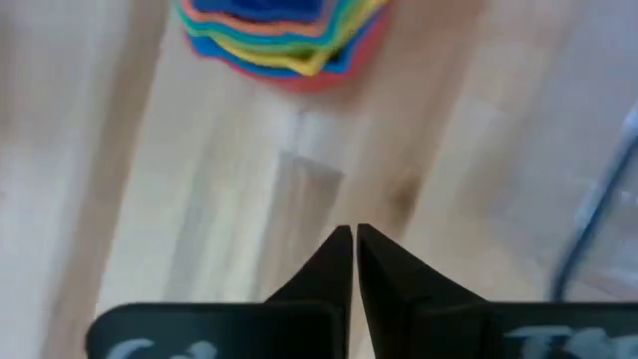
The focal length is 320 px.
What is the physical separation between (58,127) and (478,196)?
0.269 metres

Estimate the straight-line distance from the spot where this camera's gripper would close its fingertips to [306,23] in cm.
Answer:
7.6

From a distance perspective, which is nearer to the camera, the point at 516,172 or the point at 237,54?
the point at 237,54

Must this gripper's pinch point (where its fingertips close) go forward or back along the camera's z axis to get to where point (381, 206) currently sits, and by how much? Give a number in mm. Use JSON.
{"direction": "forward", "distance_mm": 75}

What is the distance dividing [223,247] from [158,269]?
0.050 m

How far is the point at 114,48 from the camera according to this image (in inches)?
7.98

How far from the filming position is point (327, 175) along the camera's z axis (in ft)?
0.616

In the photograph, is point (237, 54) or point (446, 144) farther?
point (446, 144)

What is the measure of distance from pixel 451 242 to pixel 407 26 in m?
0.121

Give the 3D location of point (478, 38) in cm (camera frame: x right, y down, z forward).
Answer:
(8.2, -7.6, 16.9)

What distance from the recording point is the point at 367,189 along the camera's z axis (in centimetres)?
18.5

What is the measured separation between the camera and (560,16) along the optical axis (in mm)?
162

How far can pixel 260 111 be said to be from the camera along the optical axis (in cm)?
19.1

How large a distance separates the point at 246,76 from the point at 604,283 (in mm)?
227

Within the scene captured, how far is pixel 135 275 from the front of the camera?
214mm

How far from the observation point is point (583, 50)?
16.2 cm

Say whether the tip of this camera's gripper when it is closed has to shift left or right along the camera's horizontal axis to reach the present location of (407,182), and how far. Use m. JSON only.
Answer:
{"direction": "right", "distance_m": 0.038}

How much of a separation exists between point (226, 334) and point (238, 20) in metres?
0.111

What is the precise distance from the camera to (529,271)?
0.573ft

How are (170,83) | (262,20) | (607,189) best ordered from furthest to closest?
(170,83), (607,189), (262,20)

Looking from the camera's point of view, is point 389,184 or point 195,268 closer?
point 389,184

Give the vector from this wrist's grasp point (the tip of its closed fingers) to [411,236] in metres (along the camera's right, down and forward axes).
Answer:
(0.040, 0.011, 0.074)

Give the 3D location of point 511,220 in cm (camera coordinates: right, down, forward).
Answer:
(10.3, 2.1, 17.4)

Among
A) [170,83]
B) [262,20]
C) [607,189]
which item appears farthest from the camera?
[170,83]

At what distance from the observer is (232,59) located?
0.132 m

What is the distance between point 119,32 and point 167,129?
6.9 centimetres

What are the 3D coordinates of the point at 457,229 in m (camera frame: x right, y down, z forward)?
(0.075, 0.026, 0.179)
